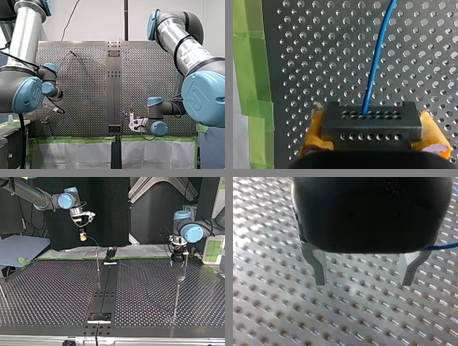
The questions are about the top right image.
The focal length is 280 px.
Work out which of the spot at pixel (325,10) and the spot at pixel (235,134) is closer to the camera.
the spot at pixel (325,10)
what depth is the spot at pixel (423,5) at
~0.339 m
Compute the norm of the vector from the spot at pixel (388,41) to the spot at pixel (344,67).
~0.070 m
